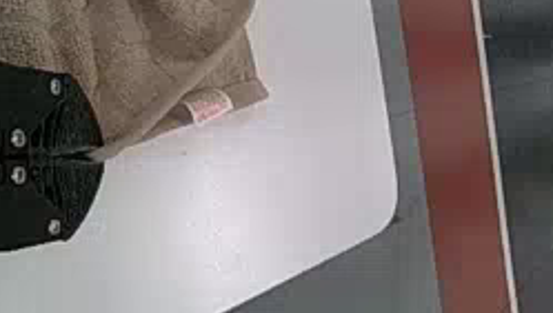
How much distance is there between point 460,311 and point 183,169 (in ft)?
7.895

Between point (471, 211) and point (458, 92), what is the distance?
2.054ft

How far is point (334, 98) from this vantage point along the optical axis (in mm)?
372

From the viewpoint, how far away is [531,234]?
10.510 ft

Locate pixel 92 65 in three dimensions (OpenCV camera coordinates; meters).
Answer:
(-0.086, -0.043, 0.222)

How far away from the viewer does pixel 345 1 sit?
0.389m

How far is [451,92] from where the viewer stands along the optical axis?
243.0 centimetres

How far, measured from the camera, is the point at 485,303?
2.588m

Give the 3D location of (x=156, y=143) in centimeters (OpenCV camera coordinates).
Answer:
(-6.5, -0.7, 25.9)

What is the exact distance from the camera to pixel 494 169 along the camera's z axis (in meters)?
2.786

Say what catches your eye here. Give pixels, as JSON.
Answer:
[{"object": "small label", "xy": [207, 107]}]

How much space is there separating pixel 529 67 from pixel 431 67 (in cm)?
152.7

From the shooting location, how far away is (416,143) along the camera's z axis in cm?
212.7

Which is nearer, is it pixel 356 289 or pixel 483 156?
pixel 356 289

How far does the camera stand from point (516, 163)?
306.8 centimetres

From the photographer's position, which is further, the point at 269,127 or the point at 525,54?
the point at 525,54

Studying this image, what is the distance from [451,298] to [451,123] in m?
0.846

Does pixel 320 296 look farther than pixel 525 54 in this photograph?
No
